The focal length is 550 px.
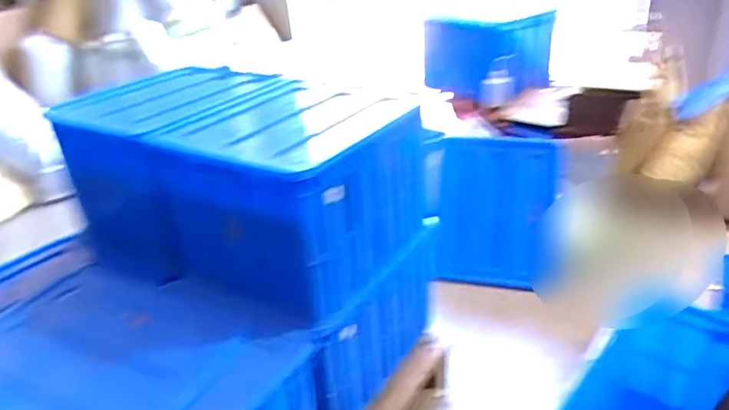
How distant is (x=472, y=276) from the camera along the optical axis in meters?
2.009

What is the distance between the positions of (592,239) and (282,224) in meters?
1.404

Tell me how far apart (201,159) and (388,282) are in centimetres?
59.8

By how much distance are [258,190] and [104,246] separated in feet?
1.702

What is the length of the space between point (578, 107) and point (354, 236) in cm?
111.4

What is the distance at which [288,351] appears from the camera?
1.187 metres

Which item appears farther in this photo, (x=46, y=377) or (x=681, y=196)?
(x=681, y=196)

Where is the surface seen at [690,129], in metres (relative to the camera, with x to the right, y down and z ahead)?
(1.307, -0.303, 2.200)

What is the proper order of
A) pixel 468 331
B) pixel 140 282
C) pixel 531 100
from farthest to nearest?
pixel 531 100 → pixel 468 331 → pixel 140 282

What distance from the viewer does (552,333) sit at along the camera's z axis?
6.387 ft

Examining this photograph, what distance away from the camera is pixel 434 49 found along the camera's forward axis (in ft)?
7.350

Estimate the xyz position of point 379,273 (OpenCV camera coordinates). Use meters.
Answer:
(0.039, 0.179, 1.431)

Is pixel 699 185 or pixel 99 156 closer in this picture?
pixel 99 156

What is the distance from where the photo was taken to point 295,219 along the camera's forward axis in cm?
125.4

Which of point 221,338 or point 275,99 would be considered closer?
point 221,338

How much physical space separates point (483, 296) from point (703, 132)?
1.143 meters

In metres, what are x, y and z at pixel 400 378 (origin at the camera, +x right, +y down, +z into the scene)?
(0.103, 0.487, 1.543)

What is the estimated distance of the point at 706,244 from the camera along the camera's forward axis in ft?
7.241

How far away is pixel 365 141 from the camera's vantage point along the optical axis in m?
1.122

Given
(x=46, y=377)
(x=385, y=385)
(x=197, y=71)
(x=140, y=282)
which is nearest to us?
(x=46, y=377)

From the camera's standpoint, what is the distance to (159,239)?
1371mm

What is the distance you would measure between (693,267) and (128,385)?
210.7cm

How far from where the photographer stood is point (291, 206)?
1.236 meters
